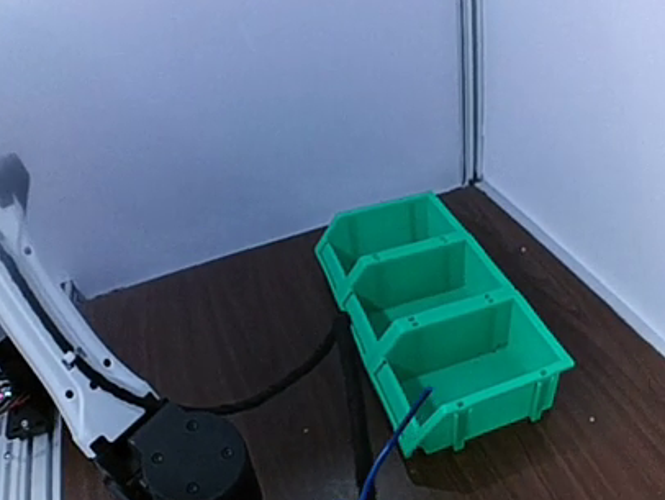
The camera sees the surface at (415, 89) at a depth of 88.3 centimeters.
Measured from the camera, the surface at (171, 359) is 68.2 centimeters away.
Judging by eye, the surface at (588, 150) is 66.6 centimeters from the camera.
The distance between the lens and the surface at (79, 440) is 31.8 centimeters.
For the surface at (425, 18) versus the surface at (0, 48), the deeper object is the surface at (425, 18).
